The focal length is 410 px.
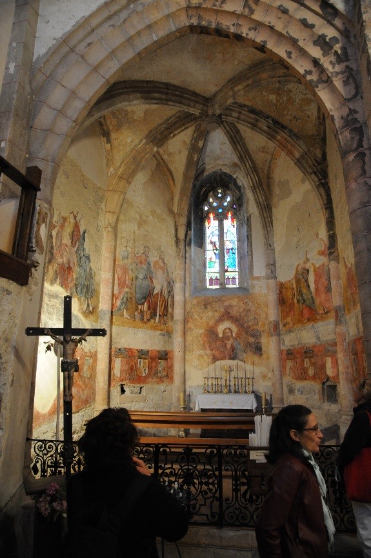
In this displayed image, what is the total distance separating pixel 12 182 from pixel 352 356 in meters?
6.84

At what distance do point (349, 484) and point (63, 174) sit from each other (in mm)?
7522

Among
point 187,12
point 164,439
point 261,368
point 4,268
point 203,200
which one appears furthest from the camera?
point 203,200

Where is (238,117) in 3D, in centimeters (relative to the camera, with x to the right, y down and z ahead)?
(135, -413, 1041)

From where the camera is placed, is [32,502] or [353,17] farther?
[353,17]

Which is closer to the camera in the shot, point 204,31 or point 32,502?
point 32,502

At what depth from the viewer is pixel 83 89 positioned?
594cm

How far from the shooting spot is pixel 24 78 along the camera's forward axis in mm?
5520

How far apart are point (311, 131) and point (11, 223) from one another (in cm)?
787

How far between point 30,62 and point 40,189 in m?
1.92

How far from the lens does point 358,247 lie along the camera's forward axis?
4.95 metres

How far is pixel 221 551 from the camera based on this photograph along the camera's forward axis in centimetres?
411

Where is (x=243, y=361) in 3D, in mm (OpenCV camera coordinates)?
(1715, 2449, 12031)

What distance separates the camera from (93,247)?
9844 millimetres

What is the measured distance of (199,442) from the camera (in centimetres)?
688

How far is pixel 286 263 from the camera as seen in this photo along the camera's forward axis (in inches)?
452

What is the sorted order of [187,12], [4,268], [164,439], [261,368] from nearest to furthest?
[4,268], [187,12], [164,439], [261,368]

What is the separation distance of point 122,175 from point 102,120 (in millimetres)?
1394

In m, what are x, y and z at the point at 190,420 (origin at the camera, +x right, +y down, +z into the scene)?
(0.09, 2.79, 8.04)

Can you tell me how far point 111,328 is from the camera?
33.2 feet

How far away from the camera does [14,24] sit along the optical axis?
19.0 feet

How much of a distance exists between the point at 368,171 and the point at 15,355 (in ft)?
15.4
